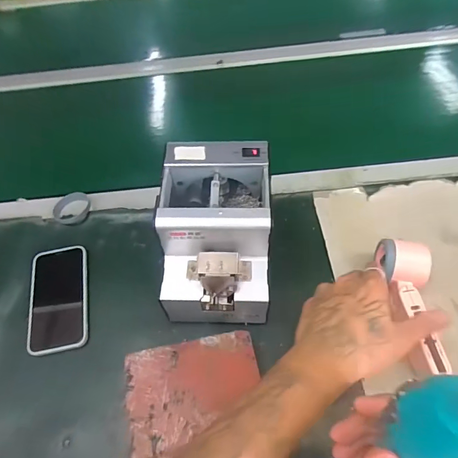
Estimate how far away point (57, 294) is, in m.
0.502
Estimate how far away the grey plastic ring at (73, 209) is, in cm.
57.9
